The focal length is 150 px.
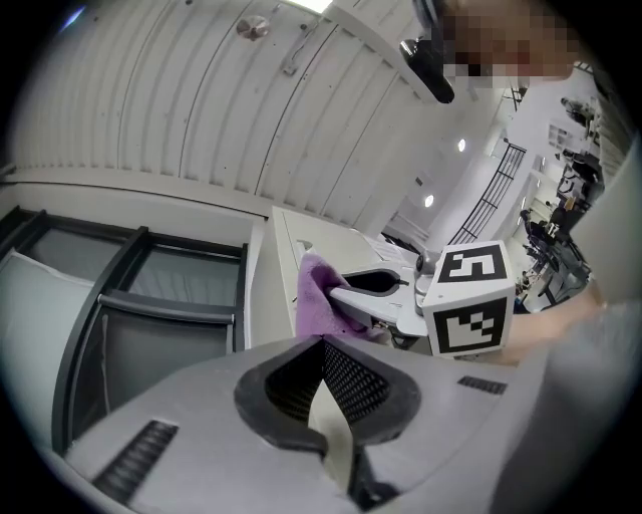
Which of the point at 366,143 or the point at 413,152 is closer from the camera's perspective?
the point at 366,143

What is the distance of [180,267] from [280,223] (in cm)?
119.6

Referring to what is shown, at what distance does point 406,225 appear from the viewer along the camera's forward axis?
5381 millimetres

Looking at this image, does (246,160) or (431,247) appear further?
(431,247)

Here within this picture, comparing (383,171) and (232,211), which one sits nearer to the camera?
(232,211)

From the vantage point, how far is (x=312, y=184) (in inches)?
56.91

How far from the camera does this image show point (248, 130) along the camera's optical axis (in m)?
0.949

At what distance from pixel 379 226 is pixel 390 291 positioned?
1.744 metres

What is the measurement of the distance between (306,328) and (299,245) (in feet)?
0.663

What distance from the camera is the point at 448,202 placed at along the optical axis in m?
5.179

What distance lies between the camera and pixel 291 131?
3.494 feet

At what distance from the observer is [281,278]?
0.230 metres

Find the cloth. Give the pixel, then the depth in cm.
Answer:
[321,301], 16.6 cm

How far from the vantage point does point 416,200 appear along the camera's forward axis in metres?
4.753

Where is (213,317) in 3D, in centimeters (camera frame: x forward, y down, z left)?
(69.3, 32.5, 59.0)

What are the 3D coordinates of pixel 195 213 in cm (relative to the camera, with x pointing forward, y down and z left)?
(96.3, -35.3, 99.2)

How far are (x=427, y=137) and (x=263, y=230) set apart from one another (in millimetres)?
2167

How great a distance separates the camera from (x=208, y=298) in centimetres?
91.3
